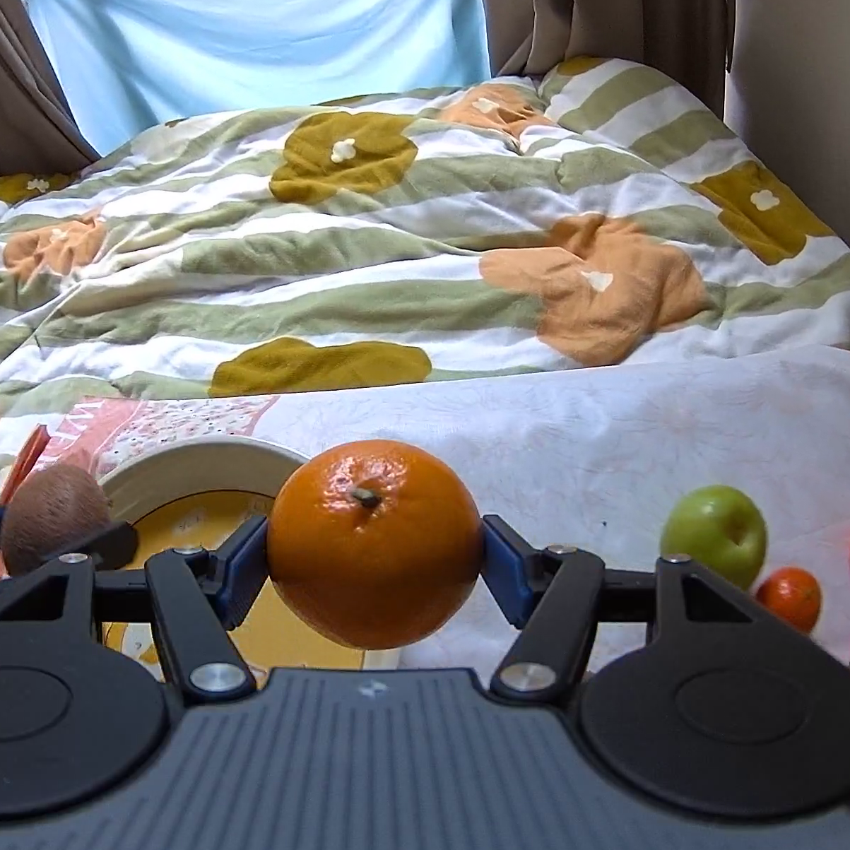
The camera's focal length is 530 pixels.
measured depth of the orange at (x=376, y=544) (inches): 4
the orange at (x=376, y=544) width (real) (inches): 2
distance between the apple at (x=714, y=525) and the orange at (x=376, y=544) (inches): 6
the apple z distance from camera (inches): 7
